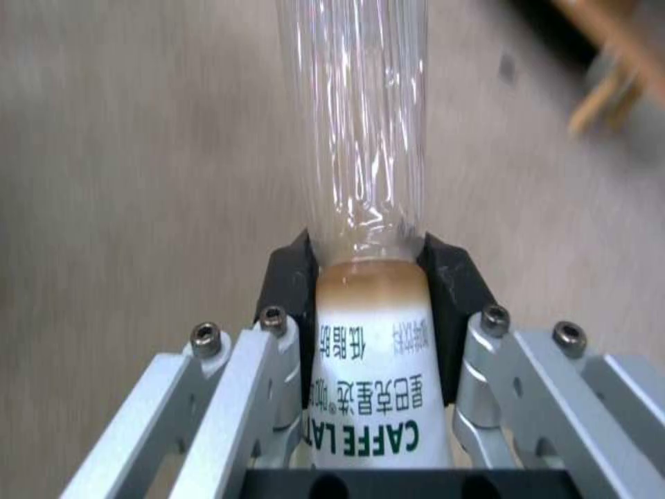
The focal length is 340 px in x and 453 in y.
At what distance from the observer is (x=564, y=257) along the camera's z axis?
1.925 ft

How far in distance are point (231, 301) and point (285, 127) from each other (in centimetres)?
23.6

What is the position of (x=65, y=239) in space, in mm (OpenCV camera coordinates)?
(-265, -6, 325)

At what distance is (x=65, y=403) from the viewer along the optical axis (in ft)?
0.87

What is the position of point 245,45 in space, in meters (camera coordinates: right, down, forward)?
(-0.154, -0.260, 0.570)

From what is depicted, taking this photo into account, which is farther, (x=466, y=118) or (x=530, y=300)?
(x=466, y=118)

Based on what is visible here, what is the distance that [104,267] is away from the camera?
324mm

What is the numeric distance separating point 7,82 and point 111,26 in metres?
0.15

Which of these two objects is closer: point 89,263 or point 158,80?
point 89,263

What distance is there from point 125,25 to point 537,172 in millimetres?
773

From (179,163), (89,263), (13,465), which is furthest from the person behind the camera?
(179,163)

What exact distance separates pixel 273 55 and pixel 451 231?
37.3 centimetres

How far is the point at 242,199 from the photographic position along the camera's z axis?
16.39 inches

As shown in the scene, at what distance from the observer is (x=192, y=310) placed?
0.33 meters

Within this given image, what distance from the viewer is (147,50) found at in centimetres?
48.7

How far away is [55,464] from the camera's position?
24.8cm

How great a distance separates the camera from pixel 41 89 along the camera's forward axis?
0.40 metres

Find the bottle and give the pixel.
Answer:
(360, 208)
